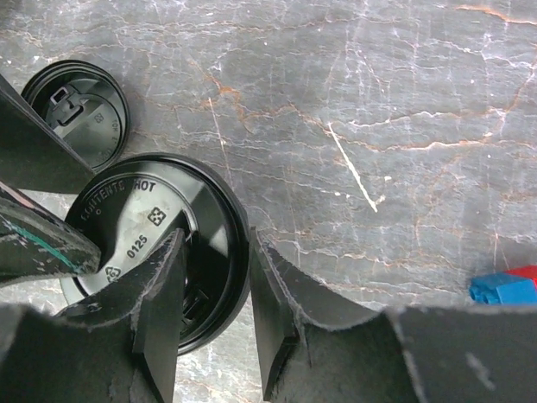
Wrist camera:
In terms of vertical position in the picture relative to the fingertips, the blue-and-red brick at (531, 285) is further down.
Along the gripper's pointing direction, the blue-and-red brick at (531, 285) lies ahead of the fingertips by 1.0 centimetres.
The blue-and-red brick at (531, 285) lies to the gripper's right.
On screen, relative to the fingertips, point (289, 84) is higher.
